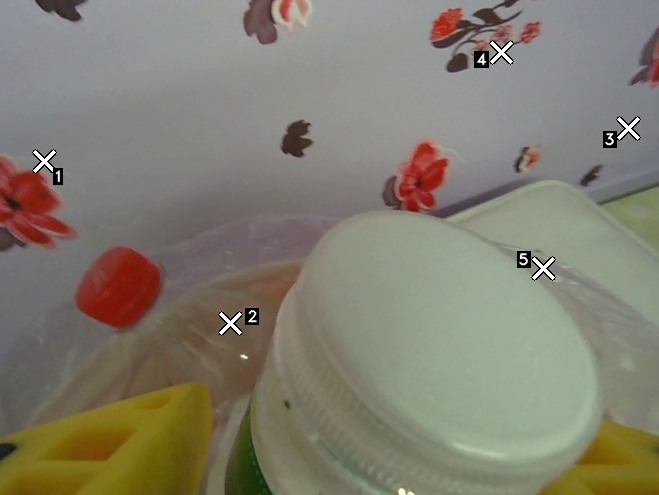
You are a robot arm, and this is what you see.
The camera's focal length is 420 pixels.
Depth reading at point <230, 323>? Measured from the camera, point <230, 323> is 21.8 cm away.
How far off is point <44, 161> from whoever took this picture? The camera sees point <44, 161> at a depth of 35.3 cm.
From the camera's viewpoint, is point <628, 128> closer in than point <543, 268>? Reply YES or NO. NO
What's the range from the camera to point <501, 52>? The z-distance from the camera to point <501, 52> is 41.6 cm.
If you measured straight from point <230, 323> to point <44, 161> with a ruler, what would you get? The 3D distance between point <230, 323> and point <44, 161> comes to 26.0 cm.
